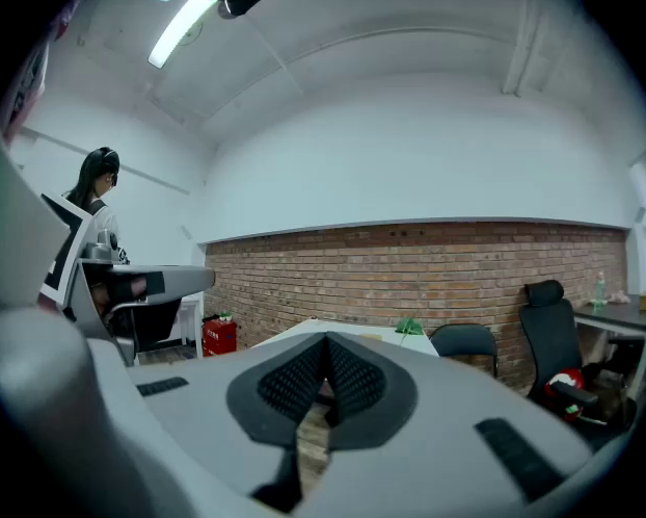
nearer the camera, the point at x=200, y=299 or the point at x=232, y=294 ... point at x=232, y=294
line length the point at x=312, y=226 to the point at x=267, y=226 (feet) ... 1.4
the point at x=242, y=137 depth (from camera) (feet) ... 5.4
camera-to-point at x=374, y=369 distance (feet) ... 0.2
the point at x=267, y=226 compared to the point at x=312, y=226, nearer ... point at x=312, y=226
depth reading for the point at x=364, y=317 (feet) ... 3.2
real distance the point at x=364, y=317 to the point at x=200, y=299 (feet) ... 6.8
